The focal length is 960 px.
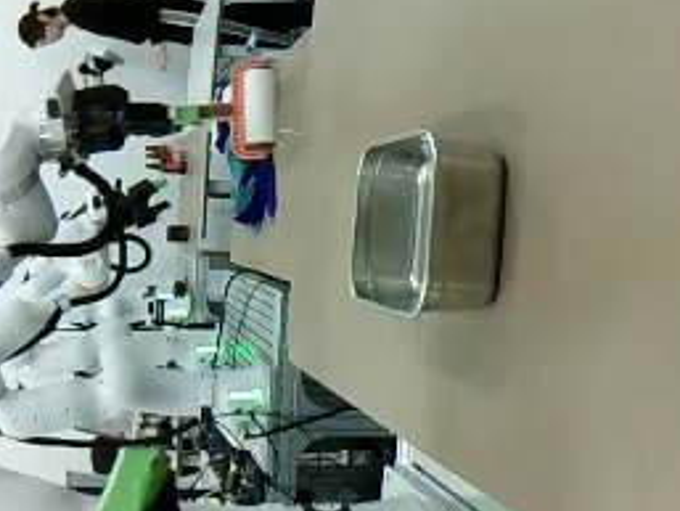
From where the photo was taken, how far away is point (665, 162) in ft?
1.492

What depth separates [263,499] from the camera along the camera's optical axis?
223.1cm

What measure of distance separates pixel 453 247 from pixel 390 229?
6.73 inches

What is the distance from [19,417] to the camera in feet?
7.549

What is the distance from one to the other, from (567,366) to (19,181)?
944 mm

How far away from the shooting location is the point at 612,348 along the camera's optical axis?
49.2 cm

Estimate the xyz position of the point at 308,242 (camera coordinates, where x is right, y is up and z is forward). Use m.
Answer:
(-0.040, 0.016, 1.190)

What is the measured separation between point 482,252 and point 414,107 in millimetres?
244

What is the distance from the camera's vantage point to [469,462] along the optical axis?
66.4cm

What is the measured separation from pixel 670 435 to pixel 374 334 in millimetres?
475

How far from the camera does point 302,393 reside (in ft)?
7.278

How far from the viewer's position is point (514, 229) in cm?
62.1

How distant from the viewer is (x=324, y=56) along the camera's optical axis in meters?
1.186

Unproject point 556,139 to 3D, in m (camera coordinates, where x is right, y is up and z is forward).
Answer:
(0.131, 0.070, 0.568)

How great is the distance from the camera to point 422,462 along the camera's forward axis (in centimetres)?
116.0

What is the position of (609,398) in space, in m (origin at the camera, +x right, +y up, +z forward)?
(0.141, -0.077, 0.492)

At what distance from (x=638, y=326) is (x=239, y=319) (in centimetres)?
242.0
